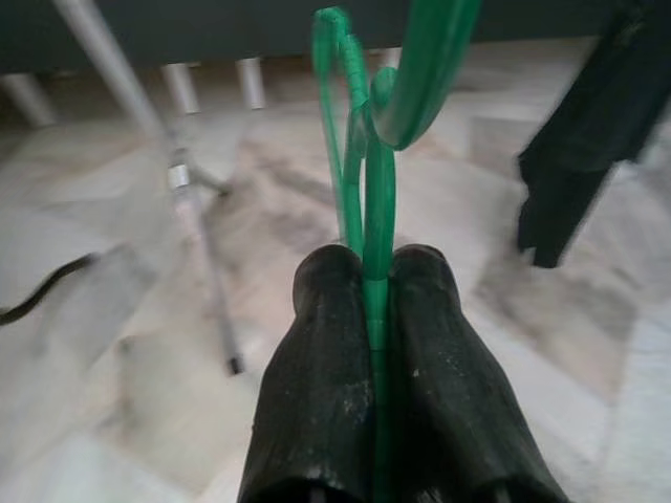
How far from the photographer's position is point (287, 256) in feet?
3.01

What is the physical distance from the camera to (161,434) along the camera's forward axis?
71.9 cm

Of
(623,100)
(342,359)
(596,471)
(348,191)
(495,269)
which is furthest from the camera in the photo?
(495,269)

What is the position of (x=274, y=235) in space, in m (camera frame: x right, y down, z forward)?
(-0.140, -0.037, 0.949)

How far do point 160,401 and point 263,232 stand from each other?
0.40 metres

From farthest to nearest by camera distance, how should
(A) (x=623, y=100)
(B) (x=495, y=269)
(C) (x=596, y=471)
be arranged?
1. (B) (x=495, y=269)
2. (C) (x=596, y=471)
3. (A) (x=623, y=100)

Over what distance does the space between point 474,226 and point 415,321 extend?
947 mm

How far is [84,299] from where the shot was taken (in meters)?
0.85

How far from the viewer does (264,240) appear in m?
0.94

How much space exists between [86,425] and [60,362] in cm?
14.2

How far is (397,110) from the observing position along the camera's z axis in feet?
0.22

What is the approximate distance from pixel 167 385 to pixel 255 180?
0.52m

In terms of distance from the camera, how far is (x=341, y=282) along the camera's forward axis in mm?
77

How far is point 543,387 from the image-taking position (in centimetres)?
77.2

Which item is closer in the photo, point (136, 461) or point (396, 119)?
point (396, 119)

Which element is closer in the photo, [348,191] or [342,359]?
[342,359]

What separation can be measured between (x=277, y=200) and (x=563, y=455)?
764 mm

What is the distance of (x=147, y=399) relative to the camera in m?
0.75

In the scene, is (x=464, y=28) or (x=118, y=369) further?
(x=118, y=369)

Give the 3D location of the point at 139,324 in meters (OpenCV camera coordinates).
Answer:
(-0.388, 0.143, 0.828)

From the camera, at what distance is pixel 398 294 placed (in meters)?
0.08

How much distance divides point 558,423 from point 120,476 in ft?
2.45

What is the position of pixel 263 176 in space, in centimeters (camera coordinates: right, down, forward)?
(-18.3, -18.9, 105.7)
